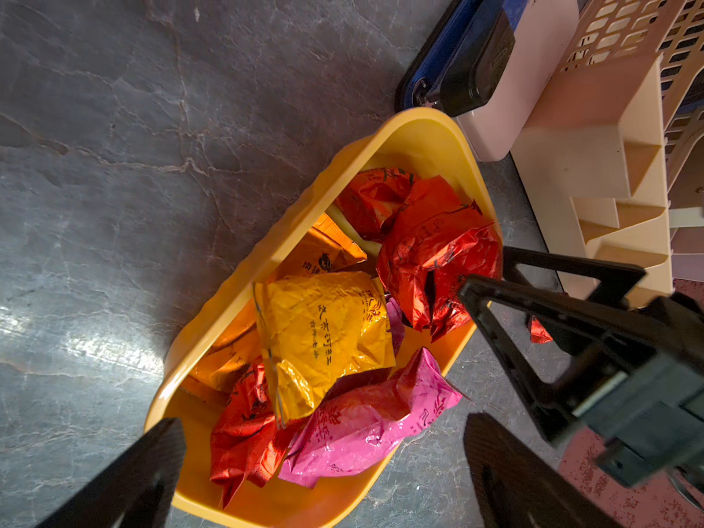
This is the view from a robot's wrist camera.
I need to move sideways to line up with the pink packet at 356,427, and the move is 1.8 cm to the right.
I can touch the shallow mustard-yellow plastic storage box at 420,144 with my fingertips by moving 6.2 cm to the right, 6.5 cm up and 14.3 cm forward.
Projected onto the approach axis, the distance from the fingertips to the pink packet at 356,427 comes to 4.9 cm.
The distance from the fingertips to the orange-yellow packet at 324,323 is 5.1 cm.
